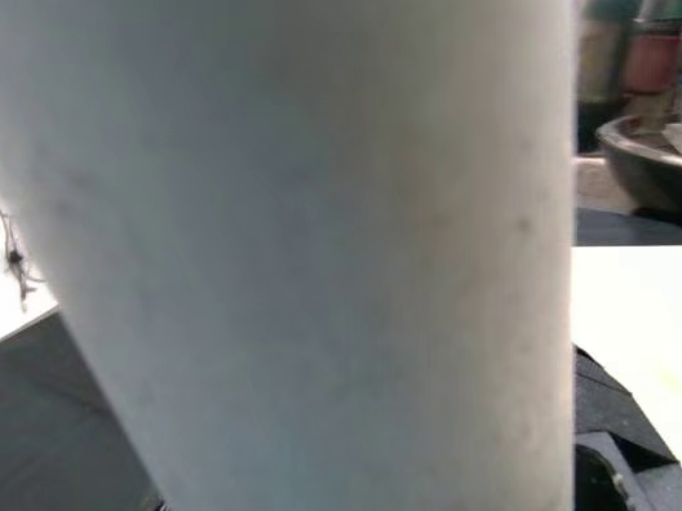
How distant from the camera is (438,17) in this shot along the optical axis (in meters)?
0.04

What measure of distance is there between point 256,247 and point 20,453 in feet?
1.15

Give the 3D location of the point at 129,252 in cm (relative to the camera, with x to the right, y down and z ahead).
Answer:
(-1.8, 0.0, 4.5)

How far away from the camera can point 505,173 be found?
48 mm

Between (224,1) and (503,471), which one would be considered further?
(503,471)

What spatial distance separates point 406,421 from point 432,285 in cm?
1.5

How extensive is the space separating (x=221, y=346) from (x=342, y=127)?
22mm

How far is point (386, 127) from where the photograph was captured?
4.2 cm

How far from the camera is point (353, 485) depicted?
5.5cm

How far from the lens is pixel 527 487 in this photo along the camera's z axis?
0.202 feet

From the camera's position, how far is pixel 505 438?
0.06m

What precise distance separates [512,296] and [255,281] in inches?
1.01

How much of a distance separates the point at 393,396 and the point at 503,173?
24 mm

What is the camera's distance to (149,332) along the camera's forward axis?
0.159 feet

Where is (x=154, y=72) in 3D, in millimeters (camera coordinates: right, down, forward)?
(-14, -13, 38)

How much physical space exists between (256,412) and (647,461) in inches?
2.01

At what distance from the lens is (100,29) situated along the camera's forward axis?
0.04 m

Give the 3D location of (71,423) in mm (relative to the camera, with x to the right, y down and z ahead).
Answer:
(-175, 110, 333)

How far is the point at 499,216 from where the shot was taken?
49mm
